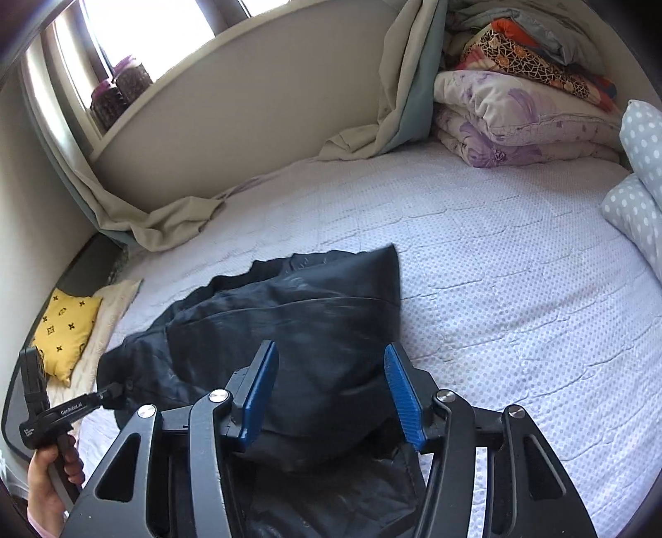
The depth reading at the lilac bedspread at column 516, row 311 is 8.6 inches.
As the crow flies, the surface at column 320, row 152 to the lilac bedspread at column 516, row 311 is 27.9 inches.
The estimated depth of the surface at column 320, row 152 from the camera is 28.7 inches.
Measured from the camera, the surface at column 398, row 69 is 18.8 inches away.
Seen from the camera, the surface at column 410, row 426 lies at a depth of 2.7 inches.
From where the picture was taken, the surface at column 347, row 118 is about 27.2 inches away.
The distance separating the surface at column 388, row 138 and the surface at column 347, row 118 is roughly 9.3 inches.
